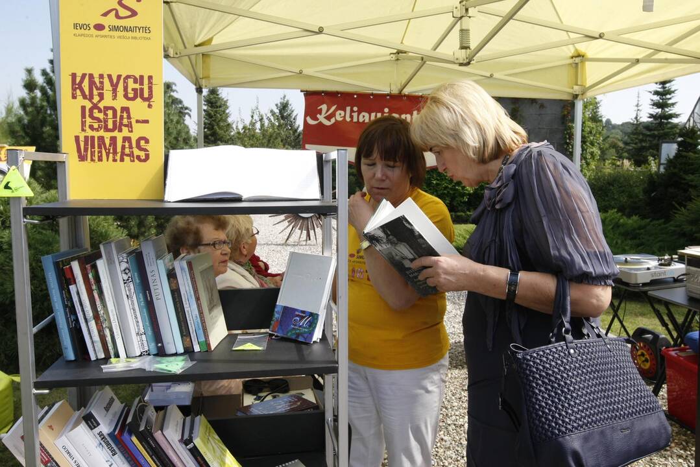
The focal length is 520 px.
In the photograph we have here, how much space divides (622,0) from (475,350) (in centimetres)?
341

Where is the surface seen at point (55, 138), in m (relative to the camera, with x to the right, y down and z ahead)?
(-3.59, -1.16, 6.38)

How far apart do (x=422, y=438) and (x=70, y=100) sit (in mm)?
1521

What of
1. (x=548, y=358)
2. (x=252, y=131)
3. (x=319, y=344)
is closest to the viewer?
(x=548, y=358)

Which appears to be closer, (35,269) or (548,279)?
(548,279)

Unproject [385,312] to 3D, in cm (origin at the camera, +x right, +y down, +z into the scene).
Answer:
(12, 26, 175)

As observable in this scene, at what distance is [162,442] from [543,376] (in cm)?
100

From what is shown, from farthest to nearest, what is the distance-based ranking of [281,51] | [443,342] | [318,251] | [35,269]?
[318,251], [281,51], [35,269], [443,342]

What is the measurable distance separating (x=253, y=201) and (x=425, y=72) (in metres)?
4.01

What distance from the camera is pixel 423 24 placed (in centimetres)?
449

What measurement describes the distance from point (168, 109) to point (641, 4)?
7.45 m

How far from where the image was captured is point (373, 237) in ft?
4.23

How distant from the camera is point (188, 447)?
56.6 inches

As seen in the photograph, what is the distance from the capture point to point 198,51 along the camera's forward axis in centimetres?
388

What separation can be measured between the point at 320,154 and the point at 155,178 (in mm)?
524

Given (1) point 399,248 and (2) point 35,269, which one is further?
(2) point 35,269

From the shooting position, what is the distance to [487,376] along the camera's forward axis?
142 centimetres

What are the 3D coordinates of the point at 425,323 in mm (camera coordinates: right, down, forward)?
(255, 305, 1777)

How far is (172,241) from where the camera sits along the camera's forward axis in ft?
7.31

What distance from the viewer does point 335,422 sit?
5.73ft

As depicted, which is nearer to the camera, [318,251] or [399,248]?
[399,248]

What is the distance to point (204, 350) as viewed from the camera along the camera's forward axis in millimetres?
1452

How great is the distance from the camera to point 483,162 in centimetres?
140
